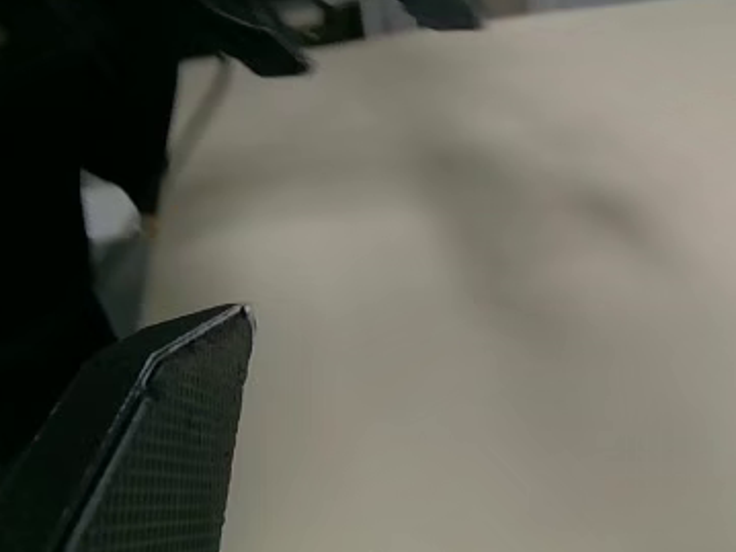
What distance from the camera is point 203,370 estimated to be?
3.38 inches

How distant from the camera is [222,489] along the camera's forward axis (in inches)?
3.56

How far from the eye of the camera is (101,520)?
64 mm

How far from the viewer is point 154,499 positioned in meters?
0.072

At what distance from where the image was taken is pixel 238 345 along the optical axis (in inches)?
3.91

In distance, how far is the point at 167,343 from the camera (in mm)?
82

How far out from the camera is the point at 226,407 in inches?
3.68

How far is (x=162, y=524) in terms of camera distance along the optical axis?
0.240ft

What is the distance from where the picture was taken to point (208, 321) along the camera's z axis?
0.300 feet
